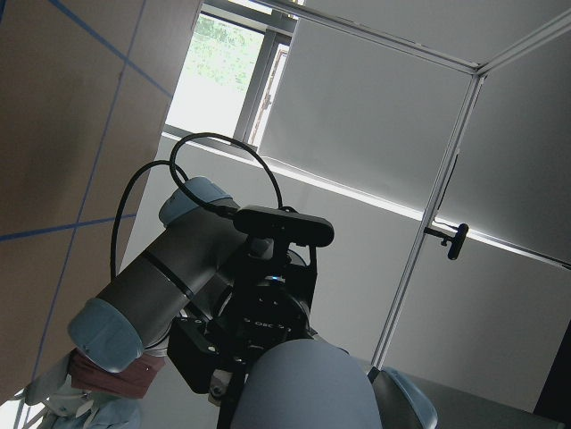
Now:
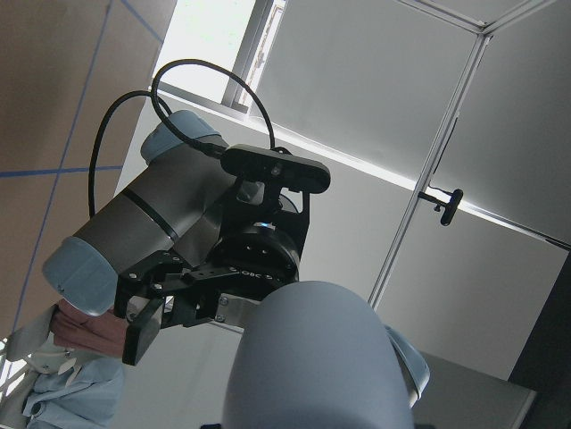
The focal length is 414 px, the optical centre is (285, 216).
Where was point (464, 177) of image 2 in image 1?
[471, 206]
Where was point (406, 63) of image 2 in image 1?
[408, 98]
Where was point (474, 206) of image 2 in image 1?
[483, 233]
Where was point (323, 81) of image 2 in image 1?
[328, 119]
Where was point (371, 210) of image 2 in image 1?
[381, 242]
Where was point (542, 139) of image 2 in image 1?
[549, 166]
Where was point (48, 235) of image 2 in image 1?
[66, 286]
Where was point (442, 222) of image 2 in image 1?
[450, 257]
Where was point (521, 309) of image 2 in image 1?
[541, 338]
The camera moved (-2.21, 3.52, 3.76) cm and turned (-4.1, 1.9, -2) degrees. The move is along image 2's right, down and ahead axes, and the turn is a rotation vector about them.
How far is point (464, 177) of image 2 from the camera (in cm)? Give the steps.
In image 1: (471, 206)
Lens distortion: small
Without the rotation = (471, 206) rotated by (4.1, -1.9, 2) degrees = (456, 183)
Disparity in x = 456 − 464 = -8 px, too small to triangulate
Estimated depth ≈ 253.8 cm
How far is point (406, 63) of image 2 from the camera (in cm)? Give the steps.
In image 1: (408, 98)
Lens distortion: small
Without the rotation = (408, 98) rotated by (4.1, -1.9, 2) degrees = (400, 71)
Disparity in y = 71 − 63 = 8 px, too small to triangulate
Estimated depth ≈ 241.2 cm
